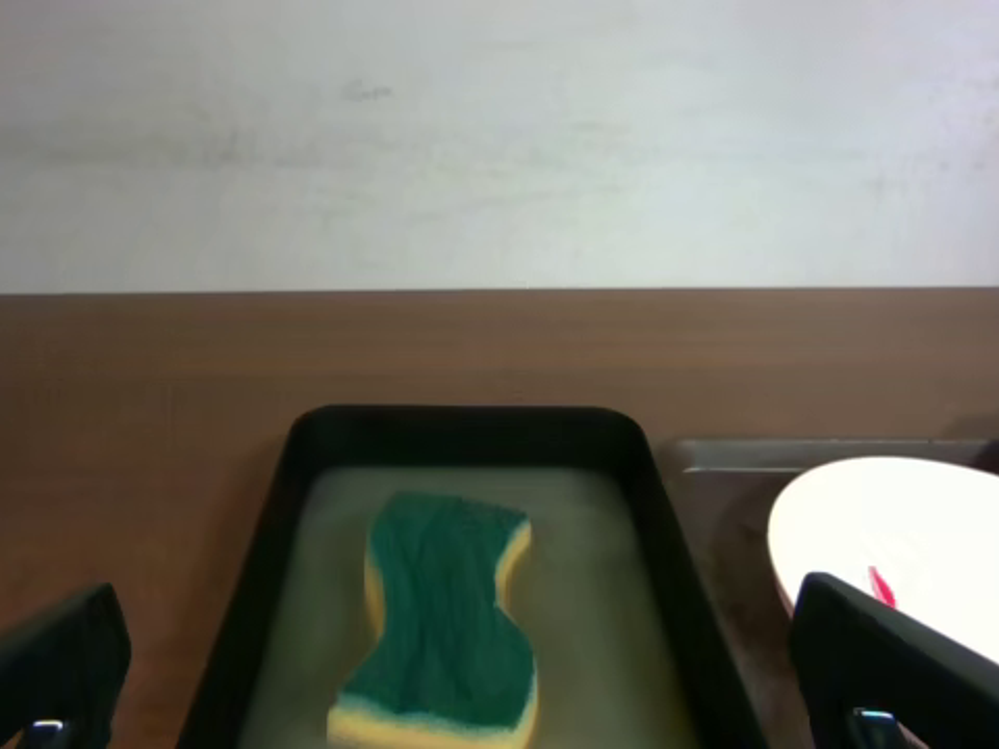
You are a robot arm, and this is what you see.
**need to line up on the sponge, how much each way
Measure in centimetres.**
left by 1, down by 13

**How far in the gripper's pointing direction does the sponge lie beyond the fingertips, in centimetres? Leave out the unit.**
9

